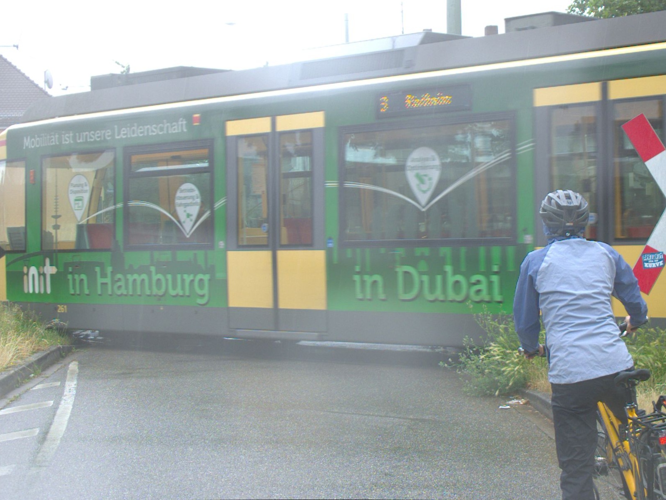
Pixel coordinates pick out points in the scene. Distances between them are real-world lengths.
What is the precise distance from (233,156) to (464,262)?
3.60 m

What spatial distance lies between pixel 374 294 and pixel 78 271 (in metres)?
5.10

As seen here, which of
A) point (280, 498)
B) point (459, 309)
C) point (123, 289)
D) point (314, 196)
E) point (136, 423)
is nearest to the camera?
point (280, 498)

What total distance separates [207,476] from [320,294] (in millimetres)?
6686

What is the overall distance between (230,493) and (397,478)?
105cm

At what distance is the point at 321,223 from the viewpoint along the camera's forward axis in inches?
600

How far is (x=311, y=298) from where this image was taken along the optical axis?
1539 centimetres

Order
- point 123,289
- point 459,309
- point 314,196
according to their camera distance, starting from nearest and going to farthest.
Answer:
point 459,309 → point 314,196 → point 123,289

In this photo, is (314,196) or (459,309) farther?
(314,196)

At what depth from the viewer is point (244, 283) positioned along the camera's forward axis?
16.1 m

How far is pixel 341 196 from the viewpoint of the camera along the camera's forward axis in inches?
596

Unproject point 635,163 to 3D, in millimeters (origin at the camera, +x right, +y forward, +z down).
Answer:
(2081, 9839, -593)

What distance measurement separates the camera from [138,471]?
8848mm

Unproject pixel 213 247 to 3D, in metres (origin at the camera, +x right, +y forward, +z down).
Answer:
(-1.38, 16.41, -0.03)

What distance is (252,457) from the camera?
943cm

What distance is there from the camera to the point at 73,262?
60.3 feet

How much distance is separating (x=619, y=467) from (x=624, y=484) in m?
0.60

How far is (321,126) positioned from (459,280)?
2519mm

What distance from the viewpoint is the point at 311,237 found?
15.3 metres

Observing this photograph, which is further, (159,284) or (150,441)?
(159,284)

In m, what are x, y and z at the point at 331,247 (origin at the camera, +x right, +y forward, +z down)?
(-0.02, 15.24, -0.03)

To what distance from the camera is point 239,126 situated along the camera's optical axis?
16.1m
